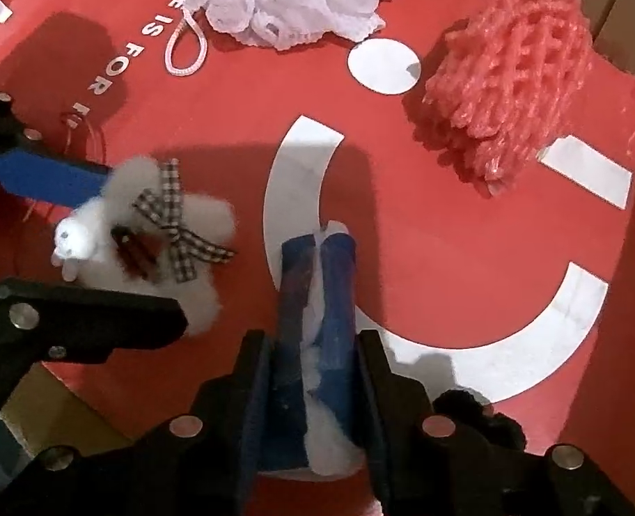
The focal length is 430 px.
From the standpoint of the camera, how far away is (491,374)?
0.133 m

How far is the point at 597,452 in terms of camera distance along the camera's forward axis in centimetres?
11.2

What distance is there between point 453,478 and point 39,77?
9.49 inches

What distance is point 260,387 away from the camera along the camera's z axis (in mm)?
98

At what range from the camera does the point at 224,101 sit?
16.8 centimetres

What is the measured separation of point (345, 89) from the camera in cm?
16.6

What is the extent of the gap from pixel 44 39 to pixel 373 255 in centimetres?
20.3

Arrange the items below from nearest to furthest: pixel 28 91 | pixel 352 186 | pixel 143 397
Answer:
pixel 143 397
pixel 352 186
pixel 28 91

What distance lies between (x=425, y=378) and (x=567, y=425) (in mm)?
57

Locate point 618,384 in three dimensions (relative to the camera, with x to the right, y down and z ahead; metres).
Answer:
(0.105, 0.046, 0.119)

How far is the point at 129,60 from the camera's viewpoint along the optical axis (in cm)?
18.3

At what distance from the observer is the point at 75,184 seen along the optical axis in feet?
0.419

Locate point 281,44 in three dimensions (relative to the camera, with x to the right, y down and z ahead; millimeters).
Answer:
(-15, -89, 164)

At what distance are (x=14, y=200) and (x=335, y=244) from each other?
0.480 feet

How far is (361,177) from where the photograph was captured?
0.155m

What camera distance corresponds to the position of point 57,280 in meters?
0.147

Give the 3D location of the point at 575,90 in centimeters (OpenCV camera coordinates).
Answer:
(8.9, -5.6, 12.0)

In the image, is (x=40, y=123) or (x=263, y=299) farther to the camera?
(x=40, y=123)

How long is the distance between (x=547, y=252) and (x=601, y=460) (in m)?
0.079

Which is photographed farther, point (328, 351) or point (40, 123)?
point (40, 123)

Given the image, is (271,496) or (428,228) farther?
(428,228)

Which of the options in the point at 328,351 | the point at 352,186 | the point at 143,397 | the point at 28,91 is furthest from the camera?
the point at 28,91
